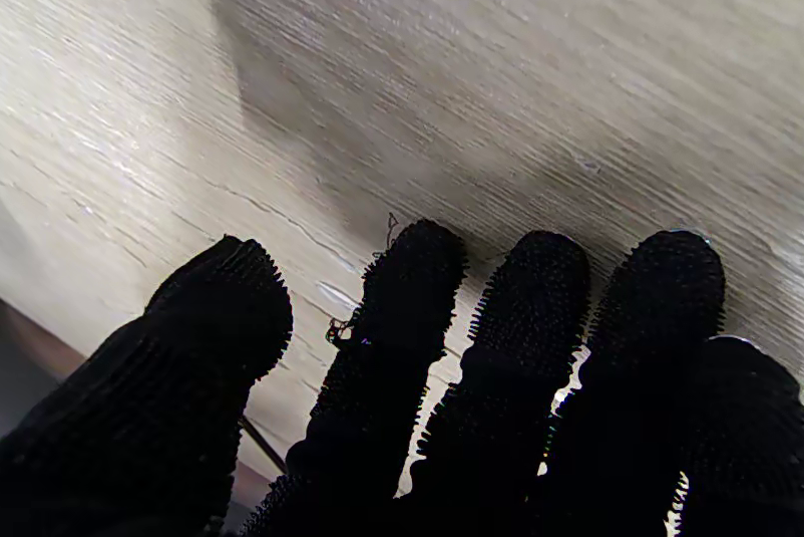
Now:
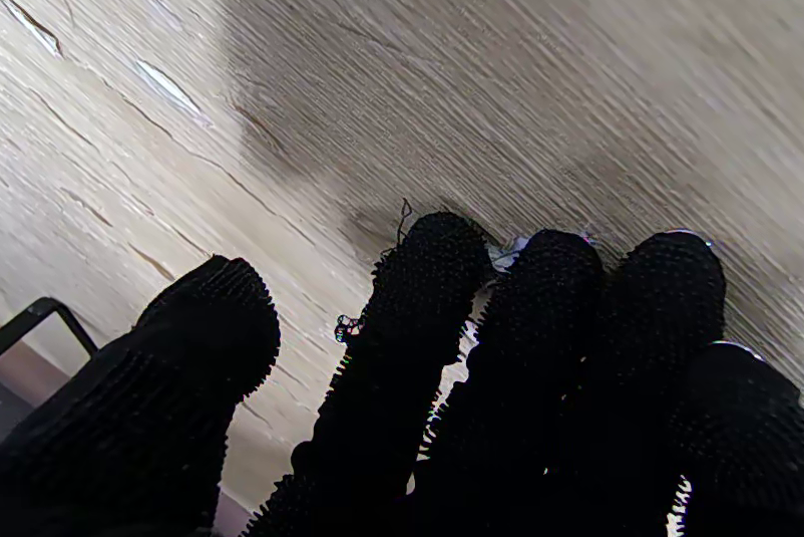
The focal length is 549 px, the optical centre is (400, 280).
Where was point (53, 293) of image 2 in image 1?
hidden
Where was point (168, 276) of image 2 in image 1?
hidden
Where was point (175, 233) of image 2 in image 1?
hidden
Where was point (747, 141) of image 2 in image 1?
out of view
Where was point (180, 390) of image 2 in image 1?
on the gripper
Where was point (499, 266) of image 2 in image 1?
on the gripper
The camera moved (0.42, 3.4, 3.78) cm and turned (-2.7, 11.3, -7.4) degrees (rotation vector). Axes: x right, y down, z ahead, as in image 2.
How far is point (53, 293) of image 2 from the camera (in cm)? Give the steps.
In image 1: hidden, so can't triangulate
Depth by eye ≈ 28.5 cm
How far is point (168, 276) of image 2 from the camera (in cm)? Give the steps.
In image 1: hidden, so can't triangulate
Depth by eye ≈ 19.2 cm
